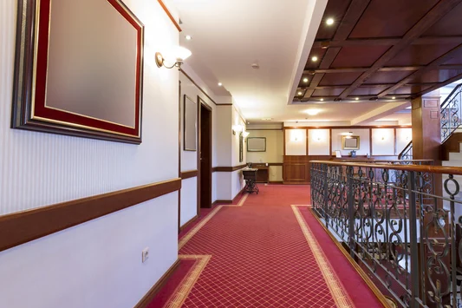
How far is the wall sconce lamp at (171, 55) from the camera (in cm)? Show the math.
Endpoints: (154, 55), (191, 54)
True size ≈ 34.0 cm
Size in the image = √((191 - 154)² + (55 - 54)²) = 37 px
Focal length ≈ 240 px
Depth = focal length · true size / size in the image = 240 · 34.0 / 37 = 220.5 cm
